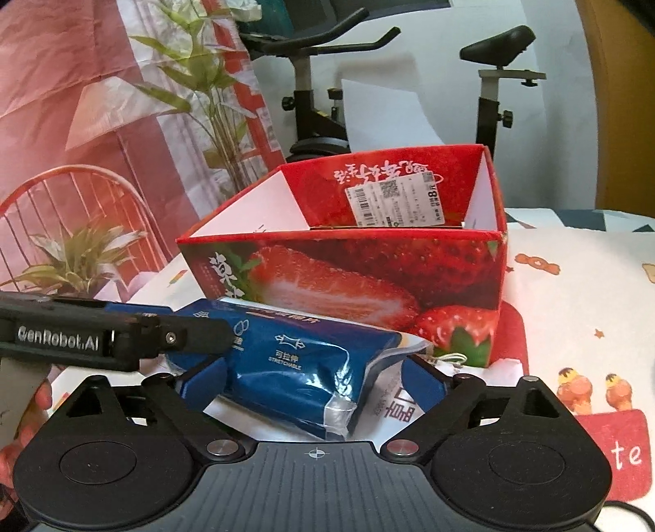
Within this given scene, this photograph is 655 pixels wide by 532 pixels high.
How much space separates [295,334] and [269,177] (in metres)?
0.350

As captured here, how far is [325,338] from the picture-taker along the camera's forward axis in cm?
13.6

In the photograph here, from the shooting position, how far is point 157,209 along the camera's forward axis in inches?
23.00

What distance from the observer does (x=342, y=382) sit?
0.405 ft

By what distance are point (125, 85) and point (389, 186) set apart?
57.6 centimetres

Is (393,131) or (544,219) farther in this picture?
(393,131)

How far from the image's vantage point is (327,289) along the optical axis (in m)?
0.245

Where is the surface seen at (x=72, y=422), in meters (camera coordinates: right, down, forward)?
(-0.060, 0.034, 0.053)

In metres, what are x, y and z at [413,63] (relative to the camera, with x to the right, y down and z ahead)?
(0.370, -0.822, 0.860)

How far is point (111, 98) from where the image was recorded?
0.430 meters

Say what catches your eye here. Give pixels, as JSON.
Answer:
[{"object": "white printed sheet", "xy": [389, 401]}]

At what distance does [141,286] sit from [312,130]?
0.736 m

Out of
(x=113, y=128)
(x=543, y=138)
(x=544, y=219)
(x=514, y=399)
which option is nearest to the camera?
(x=514, y=399)

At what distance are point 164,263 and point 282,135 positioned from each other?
66.9cm

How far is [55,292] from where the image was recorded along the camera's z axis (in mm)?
395

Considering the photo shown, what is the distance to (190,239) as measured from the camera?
0.959 ft

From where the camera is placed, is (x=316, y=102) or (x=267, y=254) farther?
(x=316, y=102)

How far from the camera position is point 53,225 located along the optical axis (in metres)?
0.382
